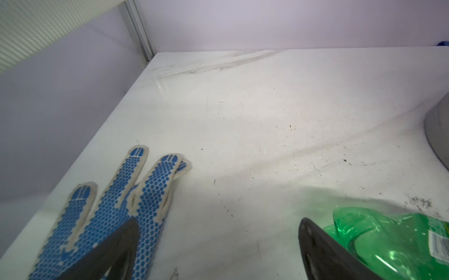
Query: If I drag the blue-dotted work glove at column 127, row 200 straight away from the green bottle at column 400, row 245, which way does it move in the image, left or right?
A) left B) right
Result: A
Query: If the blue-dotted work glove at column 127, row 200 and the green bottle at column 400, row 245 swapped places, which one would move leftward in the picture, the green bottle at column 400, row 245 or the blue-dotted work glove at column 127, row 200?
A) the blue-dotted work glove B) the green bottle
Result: B
